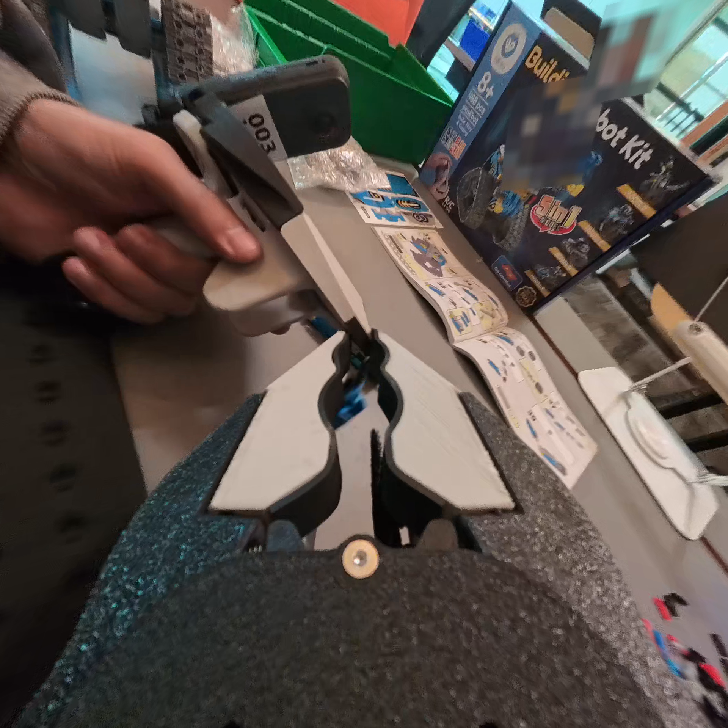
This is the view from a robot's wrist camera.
depth from camera for the surface at column 320, row 259
Reply in plain English.
Answer:
Somewhere near 13.6 centimeters.
depth from camera for the surface at column 625, row 414
Reply in plain English.
Answer:
Somewhere near 44.3 centimeters.
depth from camera for the surface at column 692, row 48
Reply in plain English.
Answer:
Somewhere near 277.9 centimeters.
